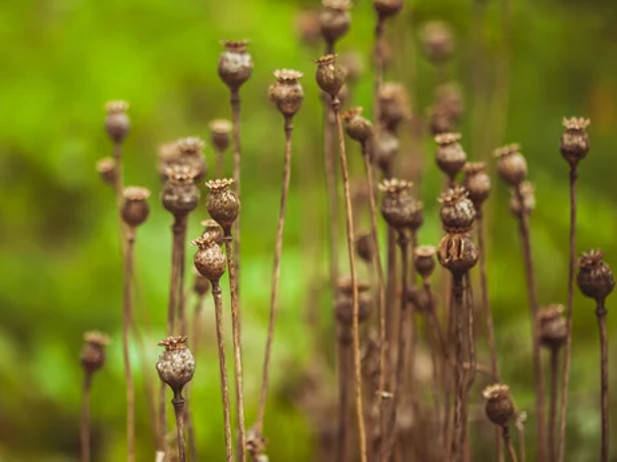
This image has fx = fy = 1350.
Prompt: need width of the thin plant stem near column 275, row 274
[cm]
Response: 0.3 cm.

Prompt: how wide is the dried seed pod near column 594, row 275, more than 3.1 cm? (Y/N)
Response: N.

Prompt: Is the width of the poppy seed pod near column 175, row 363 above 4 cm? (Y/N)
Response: N.

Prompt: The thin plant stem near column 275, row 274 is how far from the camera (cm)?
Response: 67.1 cm.

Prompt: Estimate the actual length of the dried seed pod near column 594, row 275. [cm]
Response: 2.4 cm.

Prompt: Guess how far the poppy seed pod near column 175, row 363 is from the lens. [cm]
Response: 58.5 cm.

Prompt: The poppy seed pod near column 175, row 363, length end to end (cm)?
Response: 2.5 cm.

